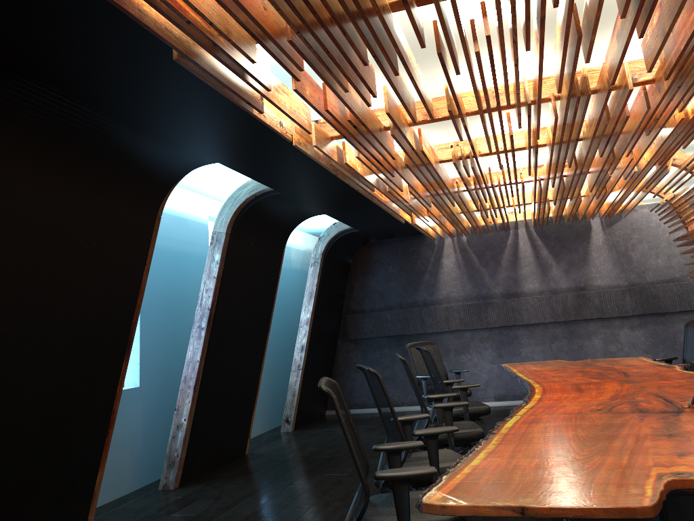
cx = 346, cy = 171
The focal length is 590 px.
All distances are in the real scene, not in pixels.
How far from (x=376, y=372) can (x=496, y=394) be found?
23.4 feet

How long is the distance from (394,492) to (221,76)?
7.71 ft

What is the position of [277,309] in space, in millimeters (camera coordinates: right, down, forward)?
(-1256, 2488, 10746)

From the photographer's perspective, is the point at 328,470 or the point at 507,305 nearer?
the point at 328,470

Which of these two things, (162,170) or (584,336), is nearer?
(162,170)

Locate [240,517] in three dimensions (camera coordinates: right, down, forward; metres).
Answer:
(-0.91, 2.96, 5.07)

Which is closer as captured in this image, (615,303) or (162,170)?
(162,170)

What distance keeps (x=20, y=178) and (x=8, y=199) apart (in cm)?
17

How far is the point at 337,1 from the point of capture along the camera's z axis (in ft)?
9.51

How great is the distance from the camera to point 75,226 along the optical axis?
4532 mm

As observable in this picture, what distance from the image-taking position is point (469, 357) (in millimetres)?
10387

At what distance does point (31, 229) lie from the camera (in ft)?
13.6

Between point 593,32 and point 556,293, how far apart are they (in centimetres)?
786

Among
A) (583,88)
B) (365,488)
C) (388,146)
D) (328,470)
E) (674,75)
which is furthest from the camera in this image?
(328,470)

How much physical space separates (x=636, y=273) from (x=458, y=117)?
6.76 metres

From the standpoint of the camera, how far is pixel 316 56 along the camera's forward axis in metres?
3.24

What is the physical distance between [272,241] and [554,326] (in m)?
5.31

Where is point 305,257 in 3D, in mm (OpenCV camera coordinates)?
(-868, 1823, 12581)

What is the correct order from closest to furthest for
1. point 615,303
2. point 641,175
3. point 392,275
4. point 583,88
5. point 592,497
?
point 592,497 → point 583,88 → point 641,175 → point 615,303 → point 392,275

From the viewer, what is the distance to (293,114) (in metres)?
4.15

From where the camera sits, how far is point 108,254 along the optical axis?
492 cm

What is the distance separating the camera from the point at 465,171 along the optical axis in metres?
6.09

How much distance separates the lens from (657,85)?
4.46 meters
